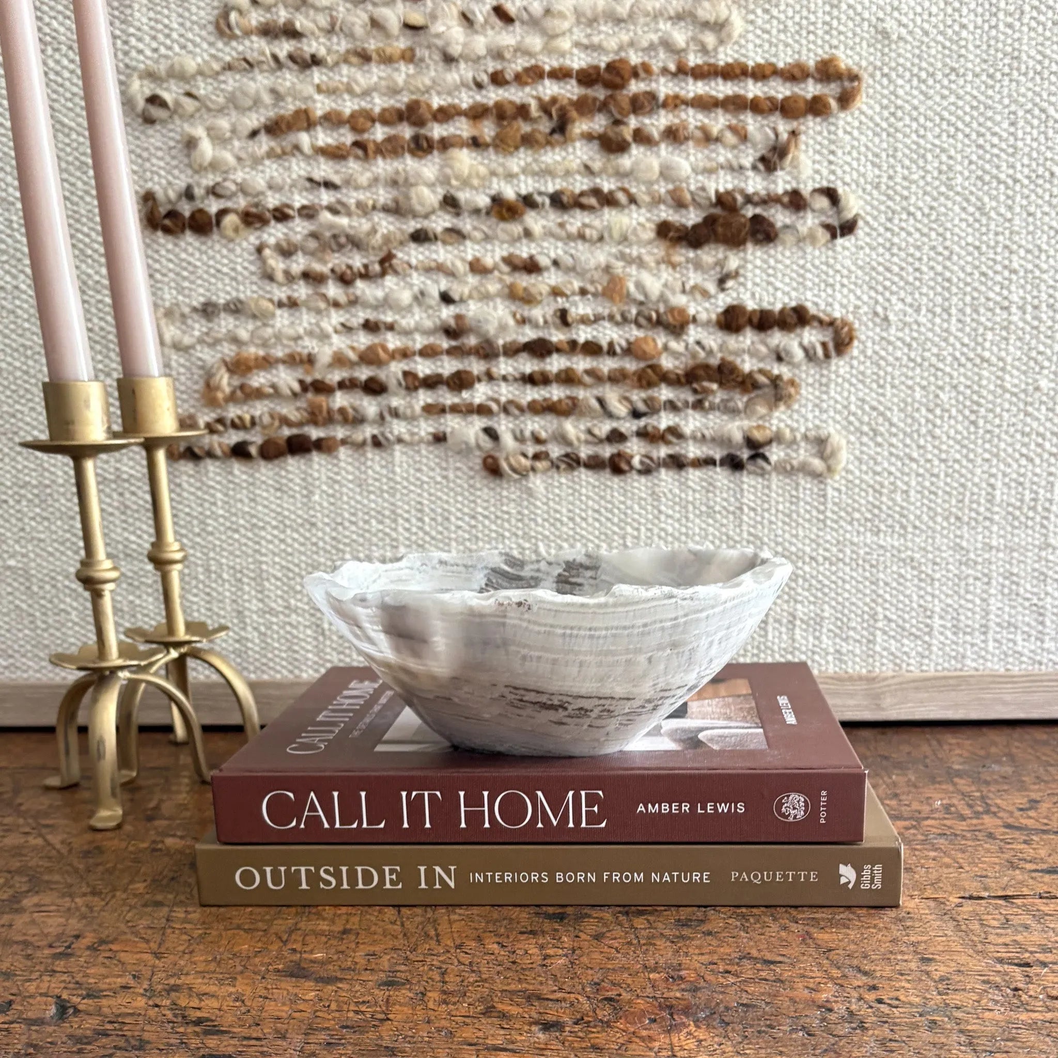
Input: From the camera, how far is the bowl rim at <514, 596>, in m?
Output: 0.58m.
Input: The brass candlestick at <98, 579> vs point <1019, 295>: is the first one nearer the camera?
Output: Yes.
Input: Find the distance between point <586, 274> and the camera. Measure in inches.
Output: 32in.
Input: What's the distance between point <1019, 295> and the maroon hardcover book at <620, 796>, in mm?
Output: 379mm.
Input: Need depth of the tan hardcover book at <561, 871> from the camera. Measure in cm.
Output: 61cm.
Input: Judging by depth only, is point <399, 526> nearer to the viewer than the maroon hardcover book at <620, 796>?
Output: No.
